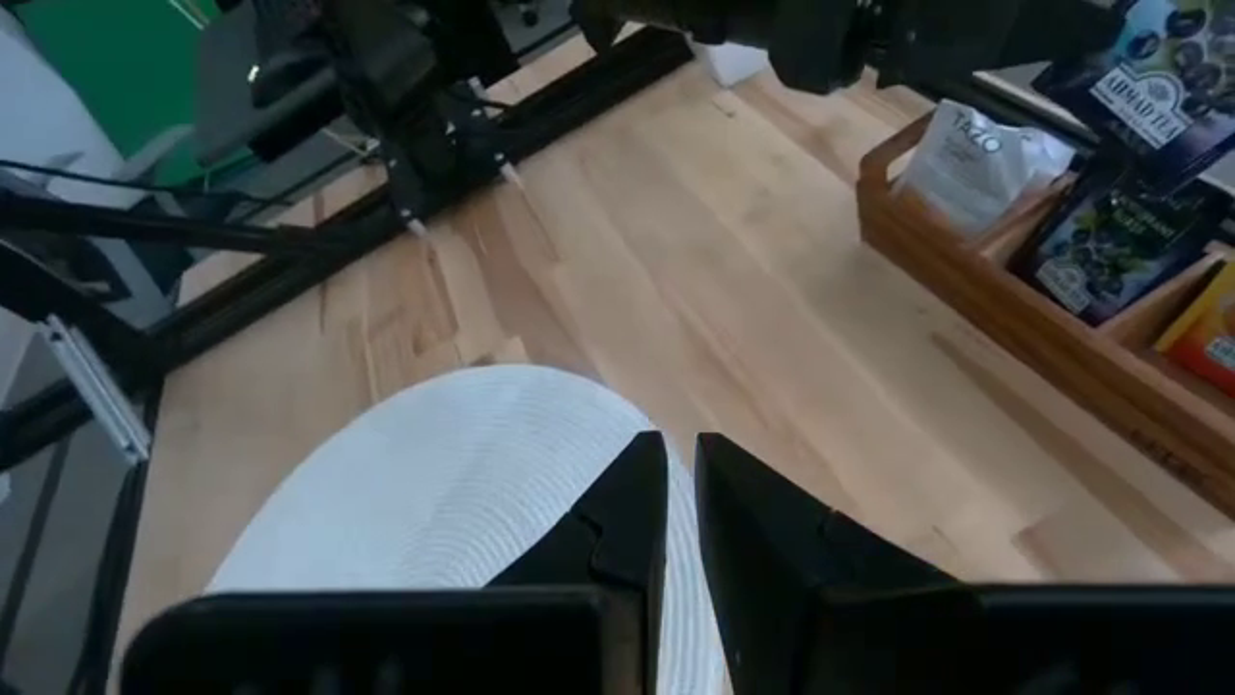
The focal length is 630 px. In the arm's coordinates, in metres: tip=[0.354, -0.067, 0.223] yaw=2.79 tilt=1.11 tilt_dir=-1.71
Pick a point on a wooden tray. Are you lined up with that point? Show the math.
Wooden tray: pixel (1154, 404)
Going straight down, the gripper lands: below the picture
Error right in the picture ≈ 0.149 m
Error up in the picture ≈ 0.096 m
Picture right, in the arm's axes = (cos(yaw), sin(yaw)) = (cos(2.79), sin(2.79)) = (-0.939, 0.344)
Picture up, in the arm's axes = (-sin(yaw), cos(yaw)) = (-0.344, -0.939)
Move = error right × picture right + error up × picture up = 0.149 × (-0.939, 0.344) + 0.096 × (-0.344, -0.939) = (-0.173, -0.039) m
New position = tip + move = (0.354, -0.067) + (-0.173, -0.039) = (0.181, -0.106) m
Distance to move = √((-0.173)² + (-0.039)²) = 0.177 m
Lined up (within 0.02 m)? 0.177 ≥ 0.02, so no
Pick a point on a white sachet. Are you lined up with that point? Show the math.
White sachet: pixel (985, 163)
Going straight down, the gripper lands: below the picture
Error right in the picture ≈ 0.130 m
Error up in the picture ≈ 0.239 m
Picture right, in the arm's axes = (cos(yaw), sin(yaw)) = (cos(2.79), sin(2.79)) = (-0.939, 0.344)
Picture up, in the arm's axes = (-sin(yaw), cos(yaw)) = (-0.344, -0.939)
Move = error right × picture right + error up × picture up = 0.130 × (-0.939, 0.344) + 0.239 × (-0.344, -0.939) = (-0.204, -0.180) m
New position = tip + move = (0.354, -0.067) + (-0.204, -0.180) = (0.150, -0.247) m
Distance to move = √((-0.204)² + (-0.180)²) = 0.272 m
Lined up (within 0.02 m)? 0.272 ≥ 0.02, so no
